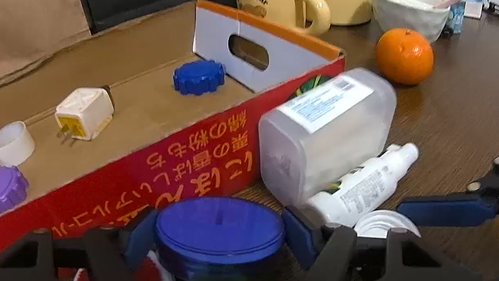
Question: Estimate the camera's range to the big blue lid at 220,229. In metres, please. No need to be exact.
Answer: Its depth is about 0.13 metres.

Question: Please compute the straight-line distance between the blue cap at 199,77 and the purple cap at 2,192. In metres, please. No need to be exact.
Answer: It comes to 0.21 metres.

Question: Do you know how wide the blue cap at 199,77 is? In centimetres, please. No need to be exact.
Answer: I'd estimate 5 centimetres.

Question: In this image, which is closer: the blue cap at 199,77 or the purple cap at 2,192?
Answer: Closer: the purple cap

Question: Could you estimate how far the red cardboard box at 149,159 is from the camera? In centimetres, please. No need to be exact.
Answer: It's roughly 14 centimetres from the lens.

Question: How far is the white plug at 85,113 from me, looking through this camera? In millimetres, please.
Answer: The depth is 251 millimetres.

